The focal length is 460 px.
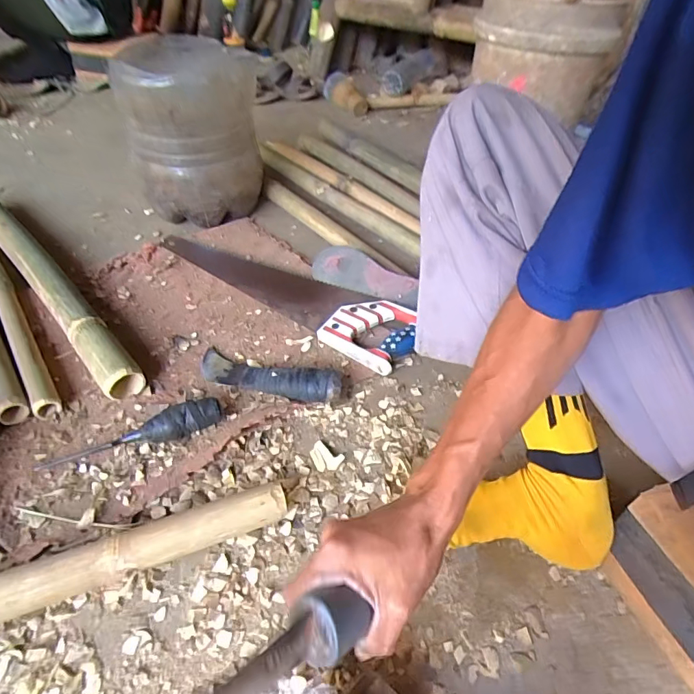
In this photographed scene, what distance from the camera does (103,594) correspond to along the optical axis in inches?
16.50

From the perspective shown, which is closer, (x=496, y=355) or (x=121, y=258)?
(x=496, y=355)

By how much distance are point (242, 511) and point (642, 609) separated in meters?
0.39

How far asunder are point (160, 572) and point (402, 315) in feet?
1.45

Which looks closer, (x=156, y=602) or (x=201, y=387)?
(x=156, y=602)

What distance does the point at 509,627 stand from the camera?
16.63 inches

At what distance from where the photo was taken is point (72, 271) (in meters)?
0.76

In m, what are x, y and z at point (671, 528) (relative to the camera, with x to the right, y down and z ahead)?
(0.278, 0.155, 0.390)

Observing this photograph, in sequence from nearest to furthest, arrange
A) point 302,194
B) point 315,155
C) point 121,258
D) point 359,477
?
point 359,477
point 121,258
point 302,194
point 315,155

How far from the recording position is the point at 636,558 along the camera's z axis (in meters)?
0.42

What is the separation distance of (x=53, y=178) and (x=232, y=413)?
0.81 m

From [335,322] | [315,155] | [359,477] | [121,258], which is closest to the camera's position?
[359,477]

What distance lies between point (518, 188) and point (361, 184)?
2.058ft

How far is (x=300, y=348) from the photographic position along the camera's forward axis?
2.146 ft

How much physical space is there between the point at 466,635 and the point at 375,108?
1.37 m

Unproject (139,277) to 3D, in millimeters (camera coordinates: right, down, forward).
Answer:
(-339, -114, 744)

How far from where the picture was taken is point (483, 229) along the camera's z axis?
403 mm

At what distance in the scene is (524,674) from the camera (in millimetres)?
399

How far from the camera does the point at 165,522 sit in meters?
0.43

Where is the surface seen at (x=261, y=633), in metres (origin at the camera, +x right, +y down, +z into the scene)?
(-0.076, 0.257, 0.408)

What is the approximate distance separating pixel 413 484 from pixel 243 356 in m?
0.36

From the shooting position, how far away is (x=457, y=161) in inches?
15.92

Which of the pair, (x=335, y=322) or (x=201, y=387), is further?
(x=335, y=322)
